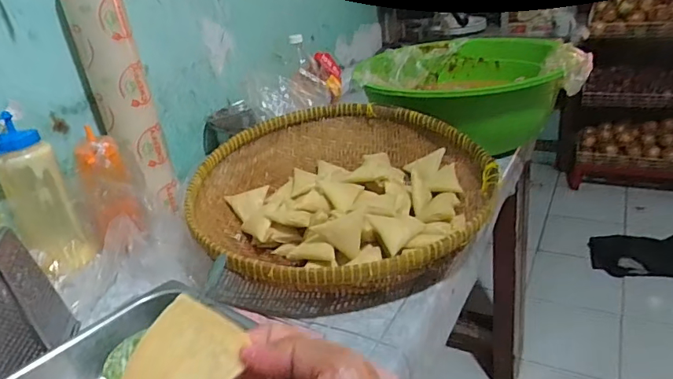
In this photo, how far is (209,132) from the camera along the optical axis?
1.088 meters

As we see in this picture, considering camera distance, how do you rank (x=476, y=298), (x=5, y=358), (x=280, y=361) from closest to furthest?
(x=280, y=361), (x=5, y=358), (x=476, y=298)

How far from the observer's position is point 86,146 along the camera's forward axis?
75.7cm

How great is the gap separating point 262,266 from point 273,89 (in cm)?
47.3

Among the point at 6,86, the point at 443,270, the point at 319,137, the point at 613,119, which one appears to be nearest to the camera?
the point at 443,270

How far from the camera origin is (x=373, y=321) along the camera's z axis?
59.2 centimetres

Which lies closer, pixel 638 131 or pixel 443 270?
pixel 443 270

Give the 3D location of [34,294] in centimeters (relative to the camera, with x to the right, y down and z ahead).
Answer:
(-34.8, 12.1, 56.8)

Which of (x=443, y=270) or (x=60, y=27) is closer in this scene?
(x=443, y=270)

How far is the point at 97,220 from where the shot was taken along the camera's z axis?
768 mm

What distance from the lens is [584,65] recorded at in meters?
0.870

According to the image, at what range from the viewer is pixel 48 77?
2.631 ft

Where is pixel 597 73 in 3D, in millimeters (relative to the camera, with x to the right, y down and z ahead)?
(1253, -556, 2369)

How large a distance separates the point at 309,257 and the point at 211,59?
2.065 feet

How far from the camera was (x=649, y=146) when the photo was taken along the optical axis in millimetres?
2279

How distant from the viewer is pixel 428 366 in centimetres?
60.0

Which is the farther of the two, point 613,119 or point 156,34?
point 613,119

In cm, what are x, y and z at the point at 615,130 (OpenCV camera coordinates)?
(129.3, -27.5, 229.3)

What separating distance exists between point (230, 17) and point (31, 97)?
512 millimetres

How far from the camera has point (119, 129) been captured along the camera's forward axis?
0.844 metres

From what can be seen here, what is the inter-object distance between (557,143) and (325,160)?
2.109 m

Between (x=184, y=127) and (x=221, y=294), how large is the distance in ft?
1.687

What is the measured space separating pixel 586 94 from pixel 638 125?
0.297 metres
